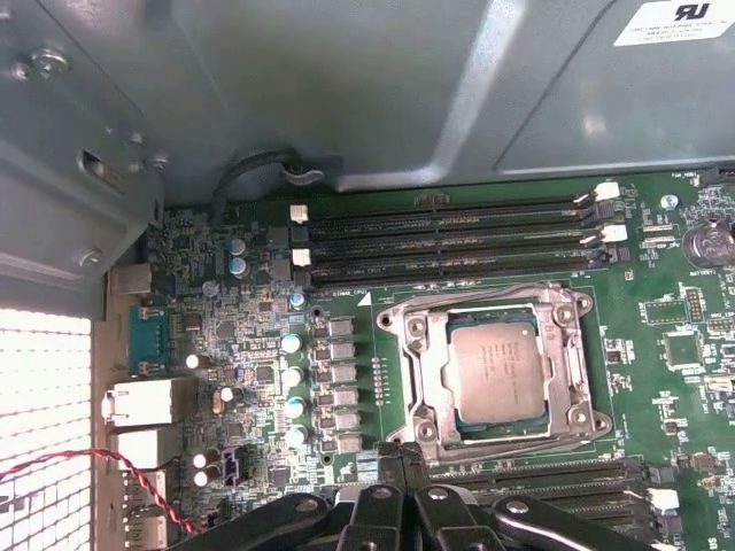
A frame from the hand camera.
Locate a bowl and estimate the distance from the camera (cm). Not in frame
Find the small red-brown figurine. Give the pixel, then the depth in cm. No small red-brown figurine in view
